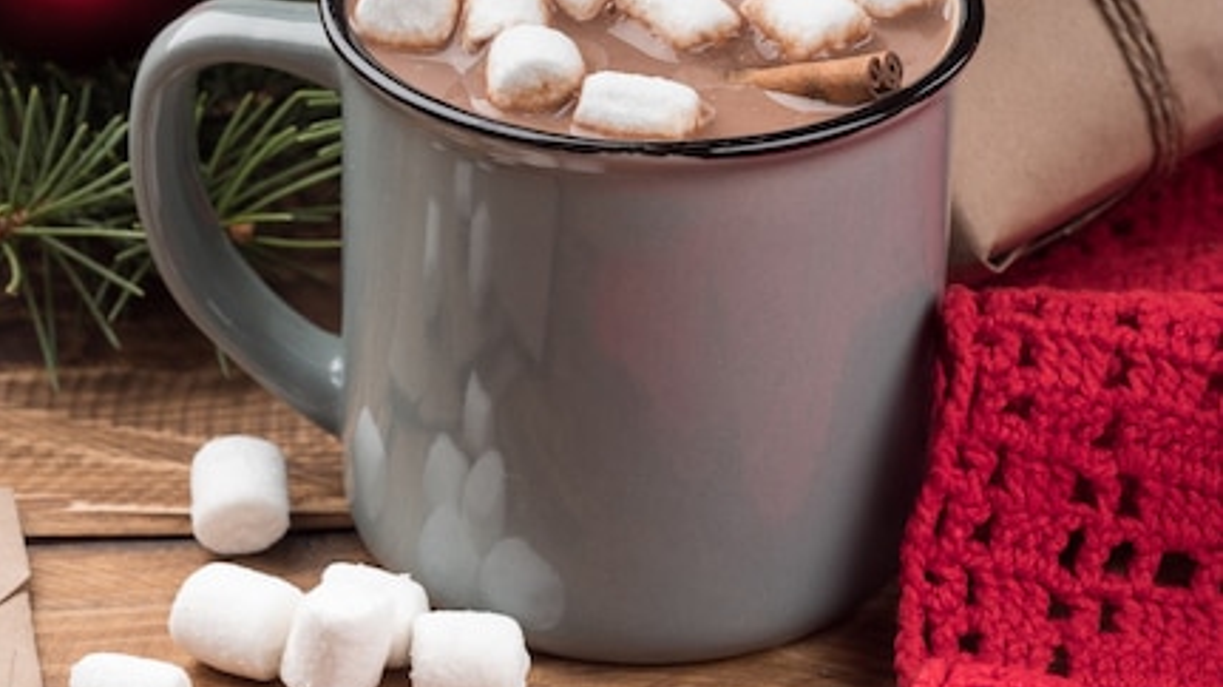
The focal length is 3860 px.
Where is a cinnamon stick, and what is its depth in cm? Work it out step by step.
Location: (832, 78)
Edge pixels: (739, 80), (900, 75)
Apparent span = √((900 − 739)² + (80 − 75)²) = 161 px
Real span ≈ 2.1 cm
Distance from the camera = focal length × real span ÷ apparent span = 3860 × 2.1 ÷ 161 = 50.3 cm
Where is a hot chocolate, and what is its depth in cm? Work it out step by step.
Location: (654, 7)
Edge pixels: (347, 1), (960, 12)
Apparent span = √((960 − 347)² + (12 − 1)²) = 613 px
Real span ≈ 8.1 cm
Distance from the camera = focal length × real span ÷ apparent span = 3860 × 8.1 ÷ 613 = 51.0 cm
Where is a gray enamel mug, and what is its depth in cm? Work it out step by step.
Location: (591, 325)
Edge pixels: (131, 129), (923, 461)
Apparent span = √((923 − 131)² + (461 − 129)²) = 859 px
Real span ≈ 11.3 cm
Distance from the camera = focal length × real span ÷ apparent span = 3860 × 11.3 ÷ 859 = 50.8 cm
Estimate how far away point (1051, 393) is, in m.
0.518
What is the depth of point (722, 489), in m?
0.509
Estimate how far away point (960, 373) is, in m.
0.515
